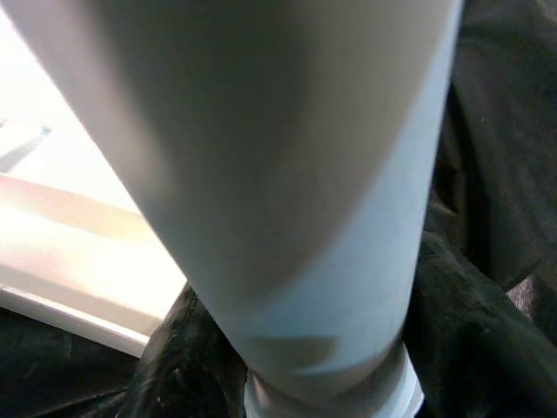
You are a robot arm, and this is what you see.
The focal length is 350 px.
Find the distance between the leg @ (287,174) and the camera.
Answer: The depth is 4.8 cm.
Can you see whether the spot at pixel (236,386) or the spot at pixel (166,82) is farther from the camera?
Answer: I think the spot at pixel (236,386).
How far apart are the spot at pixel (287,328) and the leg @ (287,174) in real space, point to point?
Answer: Just about 2.4 cm.
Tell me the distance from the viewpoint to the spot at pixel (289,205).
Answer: It's about 5.1 cm away.
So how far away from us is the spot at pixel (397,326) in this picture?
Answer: It's about 6.2 cm away.
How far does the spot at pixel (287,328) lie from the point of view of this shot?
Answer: I'd say 5.4 cm.
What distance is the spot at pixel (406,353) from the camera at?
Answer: It's 7.1 cm away.
